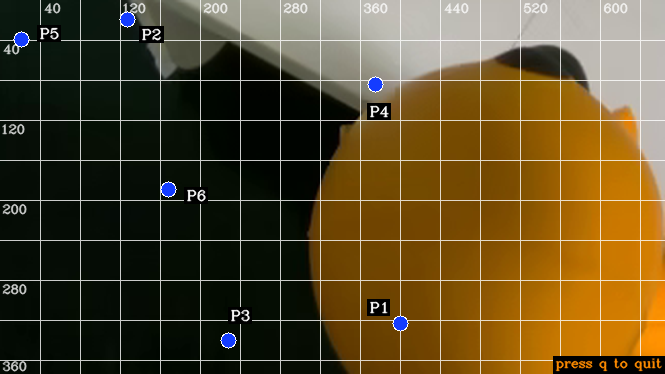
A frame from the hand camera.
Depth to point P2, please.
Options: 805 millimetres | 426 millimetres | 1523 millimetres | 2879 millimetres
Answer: 426 millimetres
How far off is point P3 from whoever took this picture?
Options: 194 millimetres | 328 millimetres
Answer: 328 millimetres
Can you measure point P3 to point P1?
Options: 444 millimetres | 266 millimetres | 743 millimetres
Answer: 266 millimetres
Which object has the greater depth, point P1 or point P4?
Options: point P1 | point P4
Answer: point P4
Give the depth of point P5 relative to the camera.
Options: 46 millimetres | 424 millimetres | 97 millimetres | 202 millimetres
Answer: 424 millimetres
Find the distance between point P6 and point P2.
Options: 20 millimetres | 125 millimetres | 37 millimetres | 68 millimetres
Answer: 125 millimetres
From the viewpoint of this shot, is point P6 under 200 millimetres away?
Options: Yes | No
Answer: No
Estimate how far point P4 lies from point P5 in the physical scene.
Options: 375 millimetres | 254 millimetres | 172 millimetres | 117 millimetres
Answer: 254 millimetres
